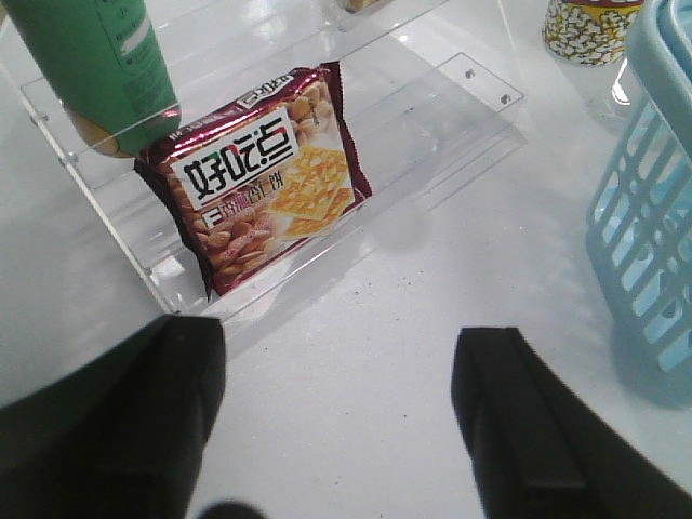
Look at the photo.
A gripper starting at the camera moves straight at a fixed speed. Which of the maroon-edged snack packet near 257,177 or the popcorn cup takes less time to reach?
the maroon-edged snack packet
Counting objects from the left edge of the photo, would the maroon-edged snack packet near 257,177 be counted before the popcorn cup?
yes
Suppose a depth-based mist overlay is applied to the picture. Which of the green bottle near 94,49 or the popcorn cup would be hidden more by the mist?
the popcorn cup
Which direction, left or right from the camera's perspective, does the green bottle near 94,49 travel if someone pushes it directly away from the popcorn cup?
left
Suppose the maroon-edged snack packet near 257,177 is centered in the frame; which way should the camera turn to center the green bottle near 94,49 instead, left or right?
left
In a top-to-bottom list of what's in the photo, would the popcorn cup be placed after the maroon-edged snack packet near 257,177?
no
